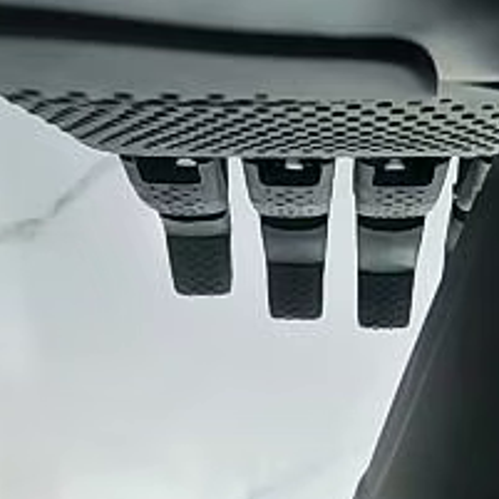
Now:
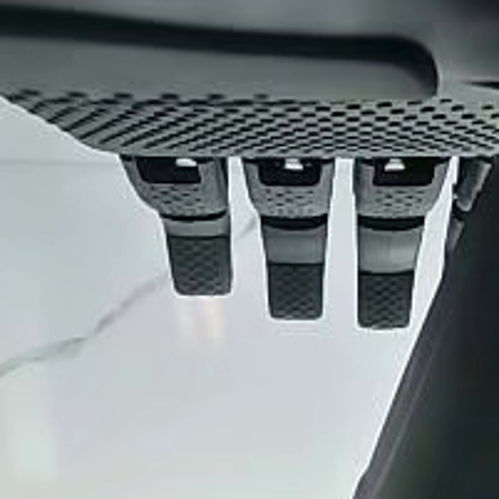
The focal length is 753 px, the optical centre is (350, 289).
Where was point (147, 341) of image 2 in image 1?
[111, 227]
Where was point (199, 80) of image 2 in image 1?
on the gripper
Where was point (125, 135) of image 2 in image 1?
on the gripper
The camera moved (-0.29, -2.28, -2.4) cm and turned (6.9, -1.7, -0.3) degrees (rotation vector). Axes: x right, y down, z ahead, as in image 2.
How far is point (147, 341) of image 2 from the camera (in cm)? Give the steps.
Same point in image 1: (111, 227)
Lens distortion: small
With the camera's turn undone = (111, 227) rotated by (-6.9, 1.7, 0.3) degrees = (136, 317)
Disparity in y = 317 - 341 = -24 px
Pixels from centre = 317 - 289 = 28 px
Depth = (focal length * move down - pixels from centre * move ahead) / disparity = (753 * (-2.28) - 28 * (-2.4)) / (-24) = (-1716.84 - (-67.2)) / (-24) = -1649.64 / (-24) = 68.7 cm
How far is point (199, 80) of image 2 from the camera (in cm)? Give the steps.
Same point in image 1: it moves with the camera, so can't triangulate
Depth by eye ~ 7.1 cm
